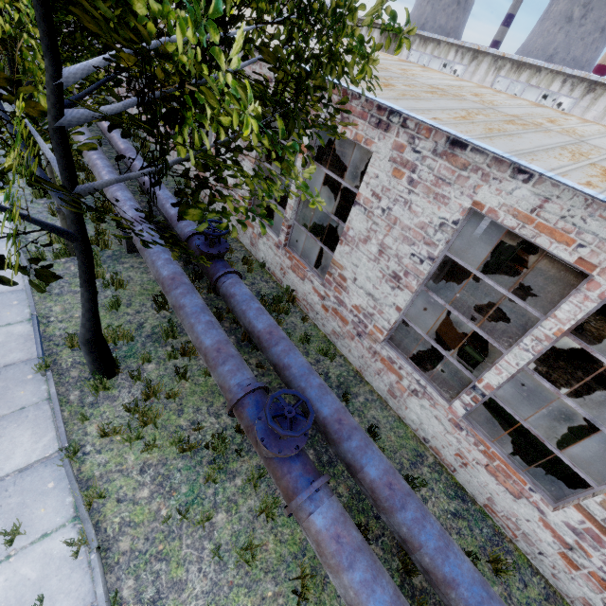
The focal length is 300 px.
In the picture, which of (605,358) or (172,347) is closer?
(605,358)

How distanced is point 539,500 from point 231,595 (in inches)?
188

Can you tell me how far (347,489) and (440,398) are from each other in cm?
239

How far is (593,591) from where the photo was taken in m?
4.51

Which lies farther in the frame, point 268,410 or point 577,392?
point 577,392

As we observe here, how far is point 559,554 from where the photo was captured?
15.6 feet

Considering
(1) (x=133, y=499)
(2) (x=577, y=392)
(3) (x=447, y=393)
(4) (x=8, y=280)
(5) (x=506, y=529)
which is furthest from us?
(2) (x=577, y=392)

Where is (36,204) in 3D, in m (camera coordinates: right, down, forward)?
(-7.65, -2.81, 8.70)

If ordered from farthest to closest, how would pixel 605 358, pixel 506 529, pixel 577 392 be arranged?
pixel 577 392
pixel 506 529
pixel 605 358

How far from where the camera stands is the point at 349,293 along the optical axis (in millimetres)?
6809

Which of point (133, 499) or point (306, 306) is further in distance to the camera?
point (306, 306)

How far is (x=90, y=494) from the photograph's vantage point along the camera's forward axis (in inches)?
161

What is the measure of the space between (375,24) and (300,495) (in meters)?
36.4

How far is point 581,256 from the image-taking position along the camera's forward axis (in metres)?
3.67

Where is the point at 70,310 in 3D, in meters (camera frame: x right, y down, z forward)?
(-4.93, 0.15, 6.42)

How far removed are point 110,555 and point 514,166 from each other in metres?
7.26

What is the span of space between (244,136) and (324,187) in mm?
13793

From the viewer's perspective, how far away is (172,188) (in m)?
11.5

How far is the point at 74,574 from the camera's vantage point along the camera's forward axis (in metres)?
3.70

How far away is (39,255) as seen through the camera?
709cm

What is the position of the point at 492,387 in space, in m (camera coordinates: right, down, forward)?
(3.06, 1.37, 4.89)

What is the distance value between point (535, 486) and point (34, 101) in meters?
8.37

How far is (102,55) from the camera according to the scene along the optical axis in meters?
2.74
